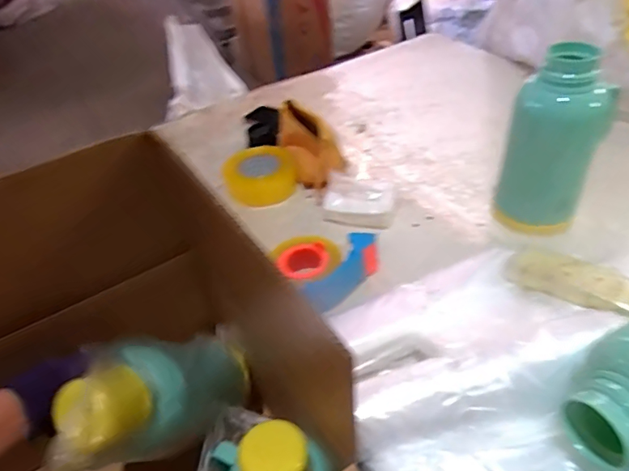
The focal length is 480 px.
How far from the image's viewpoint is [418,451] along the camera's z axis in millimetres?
492

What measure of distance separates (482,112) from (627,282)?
60.9 cm

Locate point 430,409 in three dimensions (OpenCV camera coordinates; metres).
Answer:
(0.124, 0.187, 0.493)

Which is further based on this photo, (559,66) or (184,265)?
(184,265)

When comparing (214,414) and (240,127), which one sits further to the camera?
(240,127)

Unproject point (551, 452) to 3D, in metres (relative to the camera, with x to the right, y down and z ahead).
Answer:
(0.239, 0.219, 0.454)

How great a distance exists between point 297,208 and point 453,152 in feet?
1.134

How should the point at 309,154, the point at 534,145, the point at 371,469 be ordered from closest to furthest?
the point at 371,469 < the point at 534,145 < the point at 309,154

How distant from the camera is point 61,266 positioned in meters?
0.641

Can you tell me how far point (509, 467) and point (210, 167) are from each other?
0.884 metres

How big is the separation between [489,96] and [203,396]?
3.085 ft

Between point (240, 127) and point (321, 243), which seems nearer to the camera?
point (321, 243)

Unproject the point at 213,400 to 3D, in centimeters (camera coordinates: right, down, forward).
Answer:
(-13.6, 22.5, 63.7)

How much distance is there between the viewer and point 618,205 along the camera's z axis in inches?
29.79

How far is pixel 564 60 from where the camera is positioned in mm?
646

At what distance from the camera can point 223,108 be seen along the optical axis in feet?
4.247

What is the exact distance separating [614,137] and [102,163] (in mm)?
835

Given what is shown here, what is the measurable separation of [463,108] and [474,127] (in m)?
0.108

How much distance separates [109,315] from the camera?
705mm

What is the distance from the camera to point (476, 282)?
2.078ft

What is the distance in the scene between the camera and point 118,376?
53.0cm

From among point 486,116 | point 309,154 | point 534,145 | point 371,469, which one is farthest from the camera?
point 486,116

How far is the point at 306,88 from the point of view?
1292 mm
